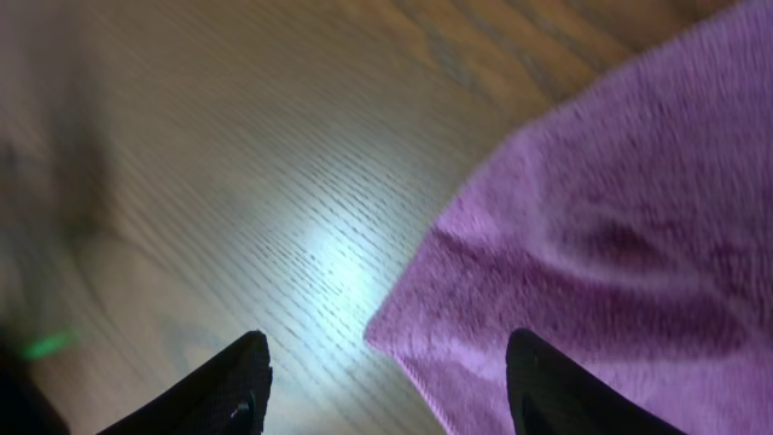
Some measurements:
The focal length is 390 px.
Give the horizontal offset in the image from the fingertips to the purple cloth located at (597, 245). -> right: 8.4 cm
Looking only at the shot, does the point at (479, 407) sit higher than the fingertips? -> no
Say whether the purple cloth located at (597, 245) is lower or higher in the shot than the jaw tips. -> higher
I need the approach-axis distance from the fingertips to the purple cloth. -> about 6.4 cm
